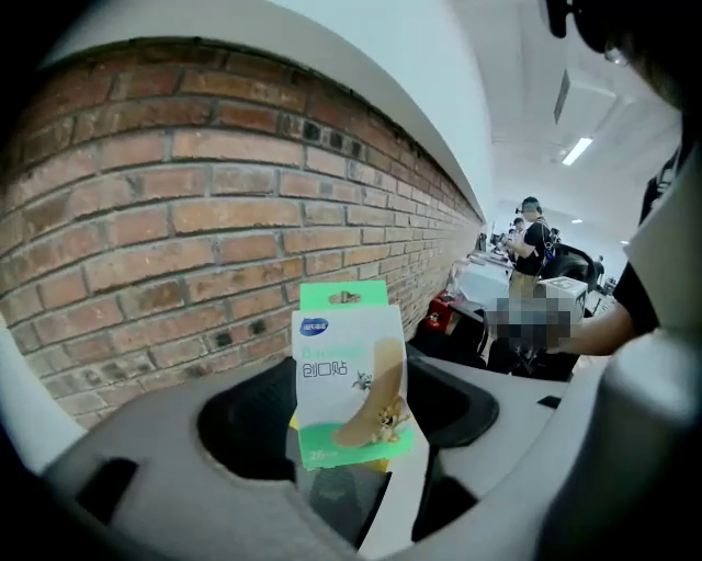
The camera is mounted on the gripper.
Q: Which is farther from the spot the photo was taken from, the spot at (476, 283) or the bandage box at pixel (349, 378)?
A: spot at (476, 283)
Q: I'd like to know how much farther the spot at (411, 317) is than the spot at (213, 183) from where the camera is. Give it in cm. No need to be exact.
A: 89
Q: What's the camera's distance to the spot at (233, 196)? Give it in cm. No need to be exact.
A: 23
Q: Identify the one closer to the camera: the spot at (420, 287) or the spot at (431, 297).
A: spot at (420, 287)
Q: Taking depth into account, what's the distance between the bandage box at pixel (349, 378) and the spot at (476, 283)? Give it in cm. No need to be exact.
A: 194
